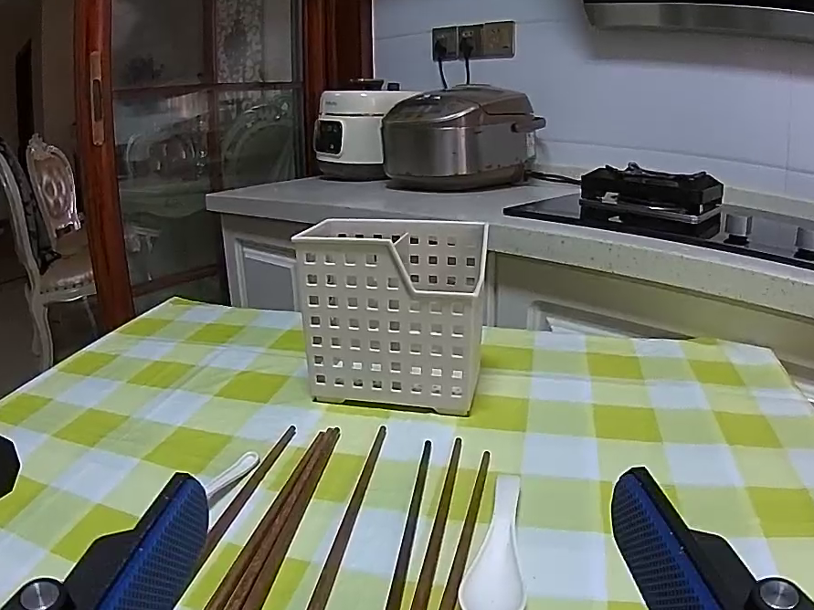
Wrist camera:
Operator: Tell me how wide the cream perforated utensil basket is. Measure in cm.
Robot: 14.9 centimeters
